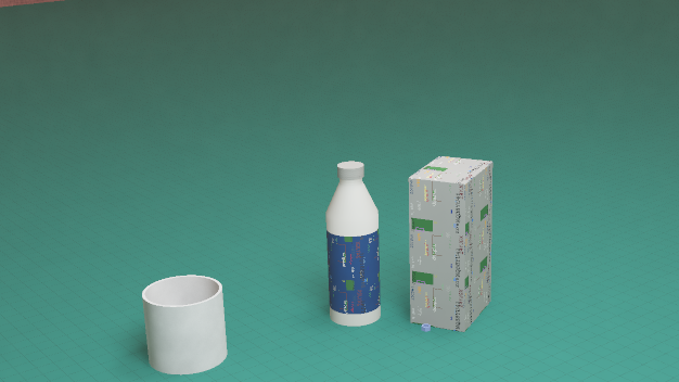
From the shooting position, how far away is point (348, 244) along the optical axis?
1143 millimetres

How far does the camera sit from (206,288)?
1129 millimetres

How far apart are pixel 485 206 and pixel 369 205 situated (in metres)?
0.135

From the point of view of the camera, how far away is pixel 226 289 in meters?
1.291

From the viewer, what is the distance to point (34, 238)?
1.497 meters

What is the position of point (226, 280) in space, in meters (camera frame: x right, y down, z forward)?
(-0.146, 0.116, 1.318)

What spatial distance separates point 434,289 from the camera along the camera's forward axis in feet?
3.767

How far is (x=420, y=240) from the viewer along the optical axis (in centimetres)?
113.8

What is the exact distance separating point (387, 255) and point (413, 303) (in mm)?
220

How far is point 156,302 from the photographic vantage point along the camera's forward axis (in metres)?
1.121

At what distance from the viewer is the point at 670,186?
1627mm

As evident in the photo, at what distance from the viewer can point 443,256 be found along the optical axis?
3.711 ft

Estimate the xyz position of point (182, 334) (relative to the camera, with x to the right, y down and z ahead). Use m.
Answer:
(-0.163, 0.150, 1.063)

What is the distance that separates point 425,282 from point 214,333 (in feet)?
0.804

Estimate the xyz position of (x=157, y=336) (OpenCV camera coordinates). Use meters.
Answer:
(-0.190, 0.153, 1.072)
